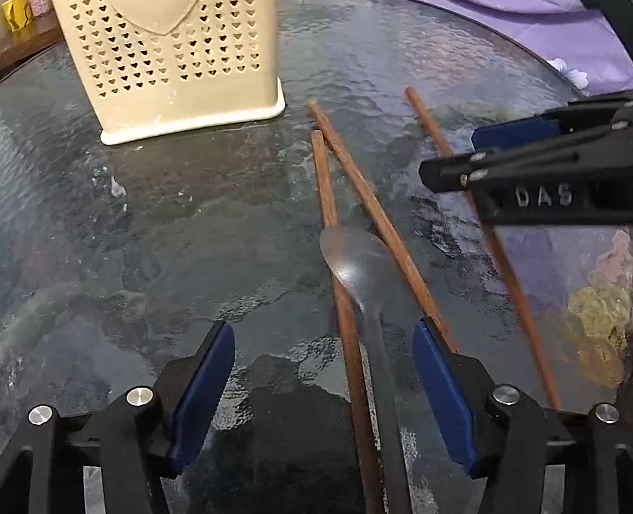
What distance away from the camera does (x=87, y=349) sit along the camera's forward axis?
13.4 centimetres

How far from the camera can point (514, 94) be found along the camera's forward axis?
0.265 metres

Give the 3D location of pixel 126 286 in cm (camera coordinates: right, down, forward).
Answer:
(-8.8, 1.5, 15.4)

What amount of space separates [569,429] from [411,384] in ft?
0.226

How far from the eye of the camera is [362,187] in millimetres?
187

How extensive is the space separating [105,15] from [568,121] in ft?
0.849

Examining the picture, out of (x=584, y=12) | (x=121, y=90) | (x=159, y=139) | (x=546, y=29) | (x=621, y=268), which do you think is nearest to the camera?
(x=621, y=268)

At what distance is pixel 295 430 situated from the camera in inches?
4.66

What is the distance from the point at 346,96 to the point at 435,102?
0.067m

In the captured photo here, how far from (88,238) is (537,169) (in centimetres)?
20.7

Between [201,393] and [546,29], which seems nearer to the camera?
[201,393]

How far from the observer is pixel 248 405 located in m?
0.124

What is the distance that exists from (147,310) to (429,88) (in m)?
0.254

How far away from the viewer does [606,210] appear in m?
0.084

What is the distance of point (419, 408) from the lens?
0.399 ft

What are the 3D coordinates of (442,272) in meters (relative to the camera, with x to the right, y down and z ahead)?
(0.056, 0.007, 0.157)

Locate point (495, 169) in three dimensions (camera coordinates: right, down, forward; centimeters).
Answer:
(6.1, -2.9, 11.0)

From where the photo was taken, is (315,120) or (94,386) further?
(315,120)

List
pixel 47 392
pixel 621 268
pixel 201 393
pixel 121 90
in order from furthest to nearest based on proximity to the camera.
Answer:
pixel 121 90 > pixel 621 268 > pixel 47 392 > pixel 201 393

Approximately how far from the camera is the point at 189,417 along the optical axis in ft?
0.243

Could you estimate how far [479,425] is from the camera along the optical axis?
6.7 cm

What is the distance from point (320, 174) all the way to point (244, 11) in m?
0.104

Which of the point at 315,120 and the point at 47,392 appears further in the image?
the point at 315,120
